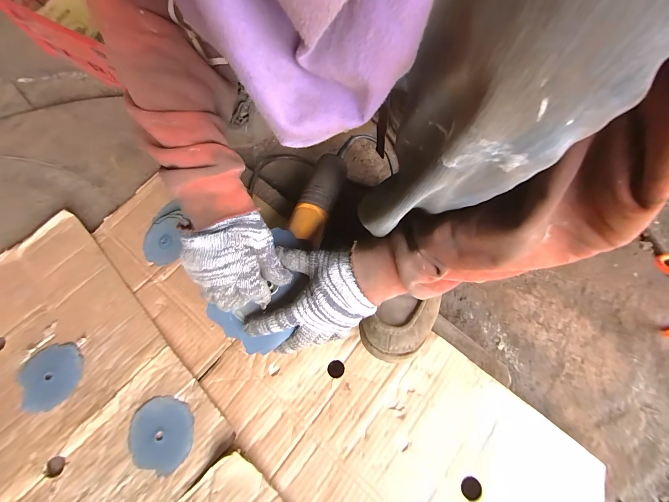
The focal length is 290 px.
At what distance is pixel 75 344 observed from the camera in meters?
0.43

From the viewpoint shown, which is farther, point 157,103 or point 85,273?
point 85,273

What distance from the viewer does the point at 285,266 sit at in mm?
368

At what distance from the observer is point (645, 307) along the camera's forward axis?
1.501ft

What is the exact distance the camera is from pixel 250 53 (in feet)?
0.44

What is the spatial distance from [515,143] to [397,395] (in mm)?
371

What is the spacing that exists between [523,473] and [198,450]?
0.42 meters

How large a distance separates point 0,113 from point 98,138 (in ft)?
0.86

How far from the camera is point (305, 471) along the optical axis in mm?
374

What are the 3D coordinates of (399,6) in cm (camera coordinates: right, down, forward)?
(2.5, -9.2, 10.8)

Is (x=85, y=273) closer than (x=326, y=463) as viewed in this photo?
No

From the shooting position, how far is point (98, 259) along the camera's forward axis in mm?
483

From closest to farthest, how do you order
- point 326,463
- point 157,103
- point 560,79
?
1. point 560,79
2. point 157,103
3. point 326,463

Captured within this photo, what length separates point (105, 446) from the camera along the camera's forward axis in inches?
15.10

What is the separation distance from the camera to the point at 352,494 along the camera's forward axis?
362mm

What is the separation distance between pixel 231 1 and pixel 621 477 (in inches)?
25.48

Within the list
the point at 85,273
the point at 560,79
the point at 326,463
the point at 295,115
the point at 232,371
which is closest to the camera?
the point at 560,79

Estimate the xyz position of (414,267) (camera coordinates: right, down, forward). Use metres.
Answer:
(0.082, 0.017, 0.293)

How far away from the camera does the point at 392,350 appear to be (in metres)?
0.36

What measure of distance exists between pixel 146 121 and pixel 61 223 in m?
0.36

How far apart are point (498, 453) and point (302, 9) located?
0.49 meters

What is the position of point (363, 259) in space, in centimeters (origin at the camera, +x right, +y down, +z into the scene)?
(3.3, 0.9, 32.3)

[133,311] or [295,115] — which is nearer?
[295,115]
